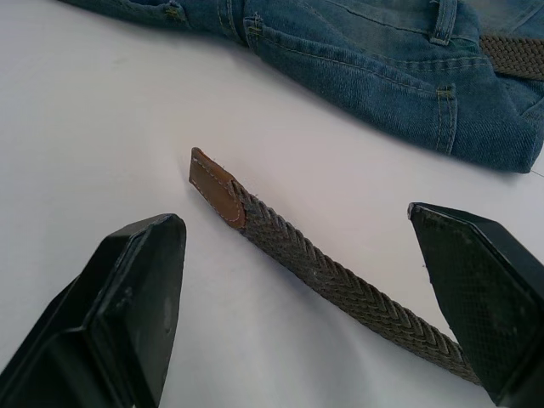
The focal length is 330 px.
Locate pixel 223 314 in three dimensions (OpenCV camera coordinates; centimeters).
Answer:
(-1.7, 4.2, 12.2)

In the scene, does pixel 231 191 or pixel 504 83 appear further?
pixel 504 83

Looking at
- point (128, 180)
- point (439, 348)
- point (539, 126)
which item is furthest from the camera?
point (539, 126)

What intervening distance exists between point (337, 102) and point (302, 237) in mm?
117

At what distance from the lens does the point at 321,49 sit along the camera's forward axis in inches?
8.78

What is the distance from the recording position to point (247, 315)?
12.3 cm

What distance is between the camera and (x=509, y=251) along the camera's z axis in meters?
0.063

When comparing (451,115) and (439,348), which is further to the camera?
(451,115)

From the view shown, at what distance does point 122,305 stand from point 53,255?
0.089m

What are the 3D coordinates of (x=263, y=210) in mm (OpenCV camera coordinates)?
(-3, 4, 131)

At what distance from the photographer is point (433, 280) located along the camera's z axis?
8.8cm

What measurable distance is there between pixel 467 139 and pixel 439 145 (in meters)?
0.016

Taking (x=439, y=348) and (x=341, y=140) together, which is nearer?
(x=439, y=348)

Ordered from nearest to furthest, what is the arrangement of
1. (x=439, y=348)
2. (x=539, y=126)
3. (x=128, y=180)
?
1. (x=439, y=348)
2. (x=128, y=180)
3. (x=539, y=126)

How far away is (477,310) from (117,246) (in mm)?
76

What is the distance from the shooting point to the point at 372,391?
11.3 centimetres

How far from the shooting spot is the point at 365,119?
0.678 feet

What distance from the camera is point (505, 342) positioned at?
61mm

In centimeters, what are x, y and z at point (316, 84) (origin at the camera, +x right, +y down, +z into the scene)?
(3.0, -7.5, 21.6)

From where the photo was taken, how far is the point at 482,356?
0.068 m

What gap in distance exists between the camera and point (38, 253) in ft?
0.410

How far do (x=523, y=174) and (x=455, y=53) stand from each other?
100 millimetres

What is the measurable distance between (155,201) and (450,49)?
234 millimetres
